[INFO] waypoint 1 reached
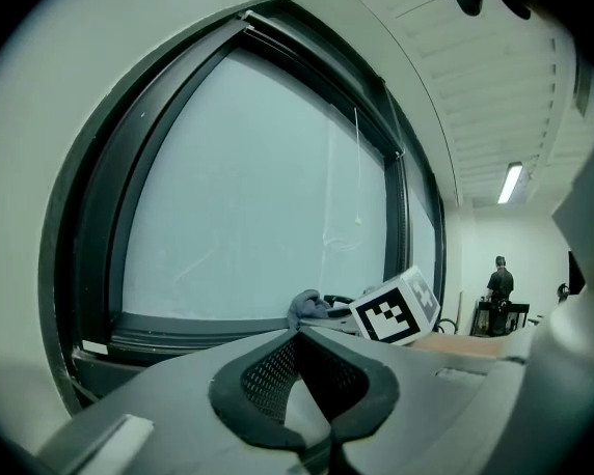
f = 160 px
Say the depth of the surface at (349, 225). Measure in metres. 0.477
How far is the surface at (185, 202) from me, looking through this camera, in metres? 0.224
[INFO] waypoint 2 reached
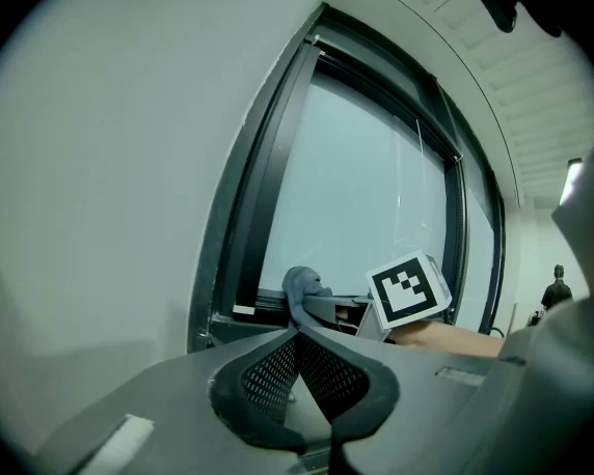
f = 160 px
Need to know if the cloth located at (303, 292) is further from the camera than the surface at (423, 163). no
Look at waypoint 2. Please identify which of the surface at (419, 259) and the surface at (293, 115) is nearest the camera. surface at (419, 259)
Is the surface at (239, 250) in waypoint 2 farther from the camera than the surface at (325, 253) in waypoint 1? no
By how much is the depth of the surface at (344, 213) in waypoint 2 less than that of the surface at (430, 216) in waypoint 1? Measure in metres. 1.076
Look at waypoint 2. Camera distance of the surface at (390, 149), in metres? 0.470
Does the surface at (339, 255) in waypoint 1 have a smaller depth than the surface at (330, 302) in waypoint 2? no
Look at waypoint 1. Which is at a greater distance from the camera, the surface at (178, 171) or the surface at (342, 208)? surface at (342, 208)
